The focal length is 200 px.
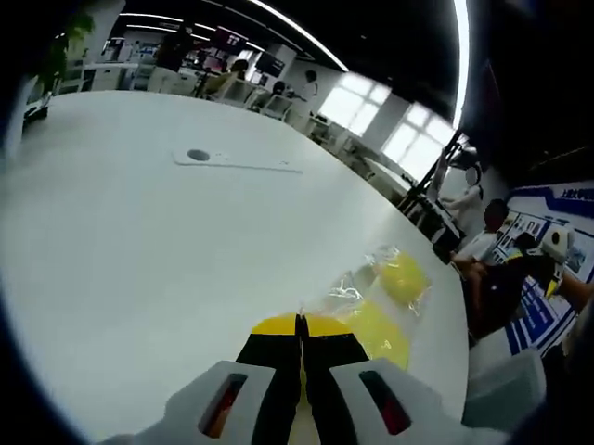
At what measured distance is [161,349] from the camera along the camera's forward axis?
0.080m

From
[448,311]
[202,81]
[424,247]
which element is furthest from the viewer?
[202,81]

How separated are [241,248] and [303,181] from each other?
0.866 feet

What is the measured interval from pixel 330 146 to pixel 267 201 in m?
4.940

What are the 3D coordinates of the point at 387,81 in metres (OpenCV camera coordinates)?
(2.295, -3.757, 3.824)

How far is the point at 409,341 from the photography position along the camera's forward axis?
19.1 cm

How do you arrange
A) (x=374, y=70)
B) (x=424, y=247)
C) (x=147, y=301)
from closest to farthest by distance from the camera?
1. (x=147, y=301)
2. (x=424, y=247)
3. (x=374, y=70)

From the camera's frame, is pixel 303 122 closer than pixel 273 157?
No

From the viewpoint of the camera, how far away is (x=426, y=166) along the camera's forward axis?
3.766 metres

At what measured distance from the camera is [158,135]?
0.861ft

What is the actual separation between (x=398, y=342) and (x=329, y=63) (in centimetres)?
670.6

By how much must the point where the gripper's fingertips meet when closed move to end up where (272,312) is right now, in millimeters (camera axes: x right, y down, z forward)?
(-21, 24, 25)

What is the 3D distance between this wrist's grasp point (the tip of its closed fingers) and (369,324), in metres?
0.066

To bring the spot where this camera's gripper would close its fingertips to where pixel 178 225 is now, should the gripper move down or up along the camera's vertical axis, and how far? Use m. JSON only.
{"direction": "up", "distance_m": 0.048}

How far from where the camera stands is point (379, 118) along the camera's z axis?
13.821 feet

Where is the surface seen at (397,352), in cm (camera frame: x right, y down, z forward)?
(7.9, 10.6, 12.0)

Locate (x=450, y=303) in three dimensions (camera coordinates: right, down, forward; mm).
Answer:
(359, 194, 339)

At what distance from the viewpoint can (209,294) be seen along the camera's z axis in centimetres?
13.3

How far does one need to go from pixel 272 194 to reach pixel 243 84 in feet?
7.760

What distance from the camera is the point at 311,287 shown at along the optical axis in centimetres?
19.4

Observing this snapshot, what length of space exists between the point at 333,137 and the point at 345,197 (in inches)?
186.82

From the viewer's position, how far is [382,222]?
1.579 ft

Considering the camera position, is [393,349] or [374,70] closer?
[393,349]

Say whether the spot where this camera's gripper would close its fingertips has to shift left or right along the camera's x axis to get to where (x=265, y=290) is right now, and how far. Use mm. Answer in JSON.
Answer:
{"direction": "left", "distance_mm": 28}

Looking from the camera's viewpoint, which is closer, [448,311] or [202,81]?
[448,311]

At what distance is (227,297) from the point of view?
5.51 inches

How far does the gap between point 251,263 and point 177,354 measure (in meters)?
0.110
